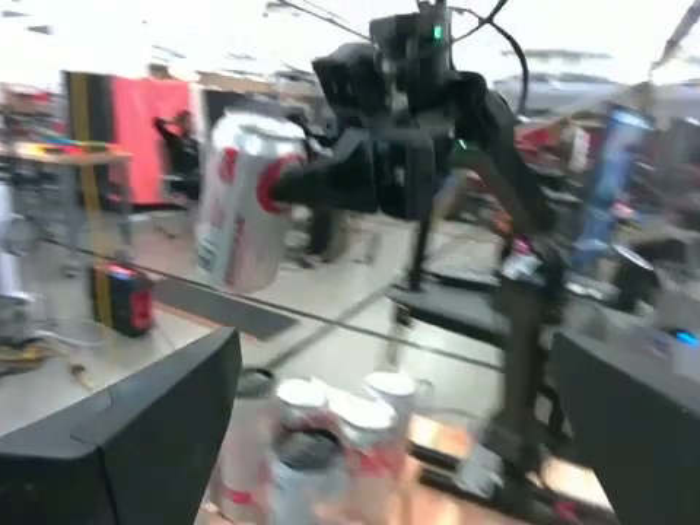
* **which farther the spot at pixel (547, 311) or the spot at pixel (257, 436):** spot at pixel (547, 311)
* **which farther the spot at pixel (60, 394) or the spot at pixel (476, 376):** spot at pixel (476, 376)
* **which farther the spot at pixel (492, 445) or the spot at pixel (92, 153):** spot at pixel (92, 153)
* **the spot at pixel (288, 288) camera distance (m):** 4.07
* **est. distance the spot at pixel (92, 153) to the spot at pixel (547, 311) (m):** 4.21
